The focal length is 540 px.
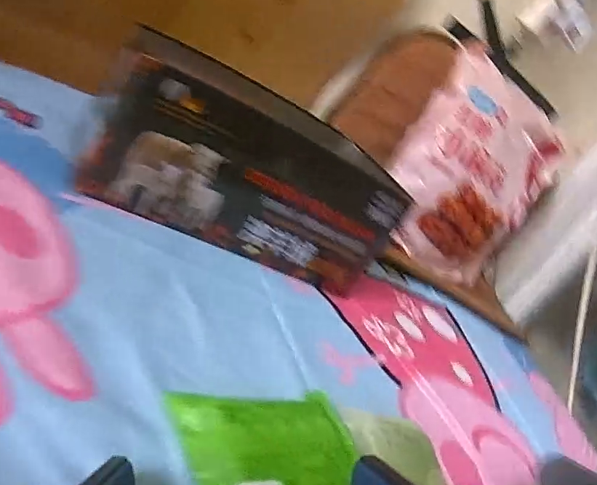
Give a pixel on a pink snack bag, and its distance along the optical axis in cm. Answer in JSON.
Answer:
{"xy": [478, 170], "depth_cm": 51.8}

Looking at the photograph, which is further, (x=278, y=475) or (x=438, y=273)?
(x=438, y=273)

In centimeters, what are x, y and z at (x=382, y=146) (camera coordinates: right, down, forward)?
(8.9, -10.4, 56.8)

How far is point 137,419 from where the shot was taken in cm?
16.9

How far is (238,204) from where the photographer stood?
0.978 ft

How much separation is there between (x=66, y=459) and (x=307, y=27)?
44.0 centimetres

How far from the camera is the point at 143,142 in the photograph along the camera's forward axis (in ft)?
0.861

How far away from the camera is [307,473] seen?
0.557 feet

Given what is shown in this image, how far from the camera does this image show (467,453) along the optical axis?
0.296m

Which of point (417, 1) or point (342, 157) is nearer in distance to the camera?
point (342, 157)

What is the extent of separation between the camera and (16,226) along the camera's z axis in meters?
0.210

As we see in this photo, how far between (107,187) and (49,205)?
0.036 metres

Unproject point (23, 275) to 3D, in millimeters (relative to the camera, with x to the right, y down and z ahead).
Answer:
(-105, 9, 188)

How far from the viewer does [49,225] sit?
226 mm

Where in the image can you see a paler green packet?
(391, 446)

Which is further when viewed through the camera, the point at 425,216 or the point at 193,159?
the point at 425,216

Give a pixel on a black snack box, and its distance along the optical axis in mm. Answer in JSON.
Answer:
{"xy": [238, 185], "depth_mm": 292}

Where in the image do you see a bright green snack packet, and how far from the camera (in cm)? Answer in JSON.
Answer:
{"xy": [271, 479], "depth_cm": 16.0}

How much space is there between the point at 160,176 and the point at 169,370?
0.115m

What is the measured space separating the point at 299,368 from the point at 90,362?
113 millimetres

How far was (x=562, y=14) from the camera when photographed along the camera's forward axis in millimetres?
488
